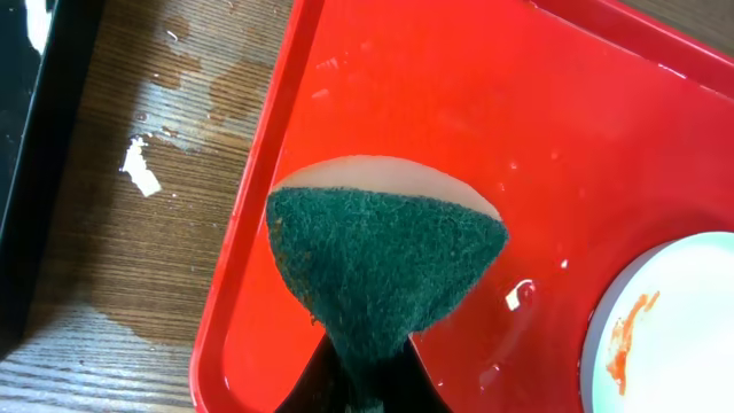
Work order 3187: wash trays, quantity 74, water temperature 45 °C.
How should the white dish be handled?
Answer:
Grip it gently by the rim and keep it level, since it may be wet and slippery.
For this image, determine the depth of the sponge @ column 384, row 258.
Answer:
7.1 cm
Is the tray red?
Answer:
Yes, it's red.
What distance separates the sponge @ column 384, row 258 from the spot at pixel column 286, row 249?
Answer:
2.0 cm
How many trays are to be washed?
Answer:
The work order calls for 74 trays to be washed.
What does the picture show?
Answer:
A gripper holds a green and pale sponge over a wet red tray, with a stained white dish on the right and a dark tray on the left, on a wooden surface.
